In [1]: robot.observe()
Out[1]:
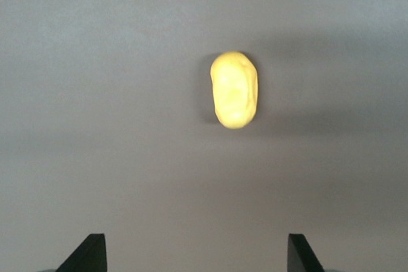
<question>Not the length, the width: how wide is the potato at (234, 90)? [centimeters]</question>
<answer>5.5cm</answer>
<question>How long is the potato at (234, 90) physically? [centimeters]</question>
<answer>8.6cm</answer>
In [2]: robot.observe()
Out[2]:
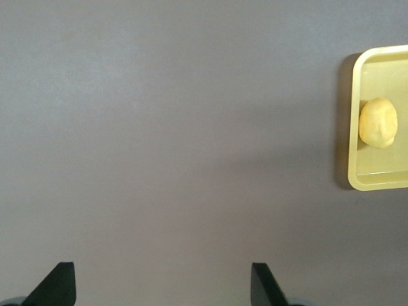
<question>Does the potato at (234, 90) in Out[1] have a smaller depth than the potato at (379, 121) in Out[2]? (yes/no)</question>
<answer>Yes</answer>
